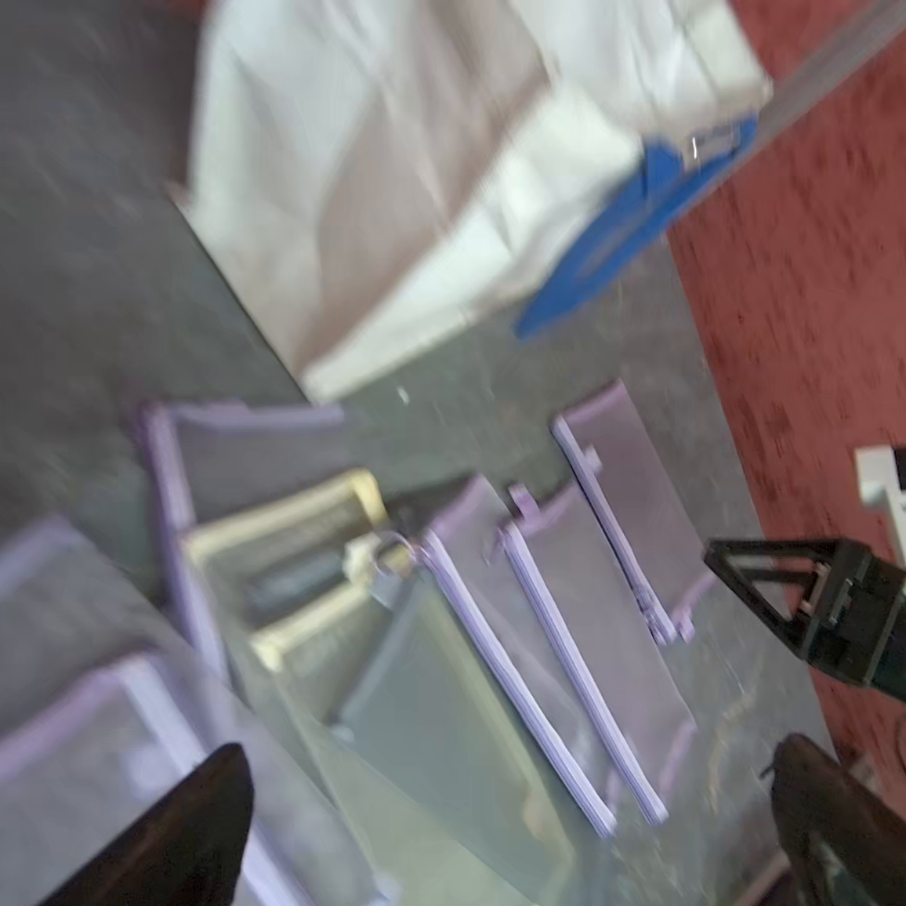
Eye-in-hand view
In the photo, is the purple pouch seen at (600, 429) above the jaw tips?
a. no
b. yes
b

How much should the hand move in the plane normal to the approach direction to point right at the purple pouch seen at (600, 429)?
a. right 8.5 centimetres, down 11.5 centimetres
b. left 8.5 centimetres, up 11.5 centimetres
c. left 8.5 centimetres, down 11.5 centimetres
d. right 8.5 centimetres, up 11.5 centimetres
a

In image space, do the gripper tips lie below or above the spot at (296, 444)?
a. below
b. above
a

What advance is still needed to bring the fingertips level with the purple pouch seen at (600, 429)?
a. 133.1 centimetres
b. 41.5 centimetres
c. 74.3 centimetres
b

